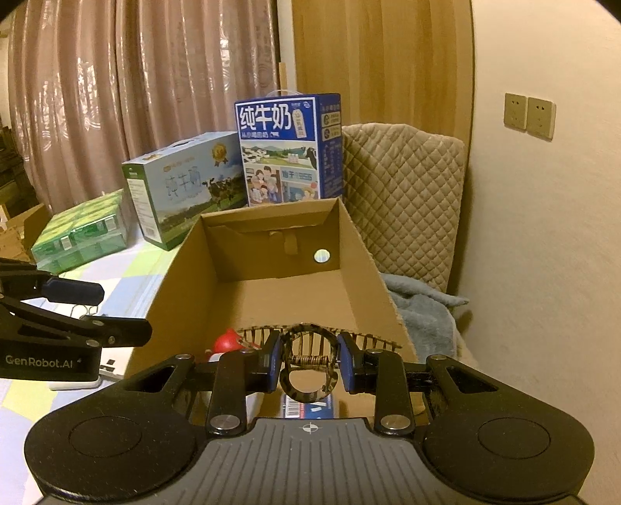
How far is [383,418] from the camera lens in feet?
0.19

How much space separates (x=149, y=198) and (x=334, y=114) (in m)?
0.42

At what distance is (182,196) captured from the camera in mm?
582

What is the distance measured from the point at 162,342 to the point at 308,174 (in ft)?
1.45

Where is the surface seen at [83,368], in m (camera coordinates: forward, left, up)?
(0.101, 0.108, -0.047)

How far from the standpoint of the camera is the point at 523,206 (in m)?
0.56

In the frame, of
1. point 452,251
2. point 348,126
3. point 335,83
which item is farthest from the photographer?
point 452,251

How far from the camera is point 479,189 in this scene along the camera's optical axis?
72.7cm

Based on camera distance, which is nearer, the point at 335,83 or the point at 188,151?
the point at 188,151

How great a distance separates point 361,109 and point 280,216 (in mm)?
429

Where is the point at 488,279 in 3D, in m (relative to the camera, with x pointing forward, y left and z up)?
(0.741, -0.526, -0.030)

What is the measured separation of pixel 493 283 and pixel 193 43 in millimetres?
1678

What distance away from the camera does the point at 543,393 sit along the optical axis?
0.49 metres

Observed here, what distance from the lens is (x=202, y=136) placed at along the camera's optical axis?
0.65 meters

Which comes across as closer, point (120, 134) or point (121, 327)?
point (121, 327)

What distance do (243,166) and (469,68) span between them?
70.0cm

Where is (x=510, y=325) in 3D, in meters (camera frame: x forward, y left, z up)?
(0.646, -0.545, -0.155)

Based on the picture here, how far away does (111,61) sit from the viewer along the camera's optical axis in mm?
980

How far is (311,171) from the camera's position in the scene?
0.57 meters

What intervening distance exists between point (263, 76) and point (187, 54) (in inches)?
17.15

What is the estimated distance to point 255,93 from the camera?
131.1 cm

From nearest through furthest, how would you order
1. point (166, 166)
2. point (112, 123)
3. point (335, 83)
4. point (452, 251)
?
point (166, 166) → point (335, 83) → point (452, 251) → point (112, 123)

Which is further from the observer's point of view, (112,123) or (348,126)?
(112,123)
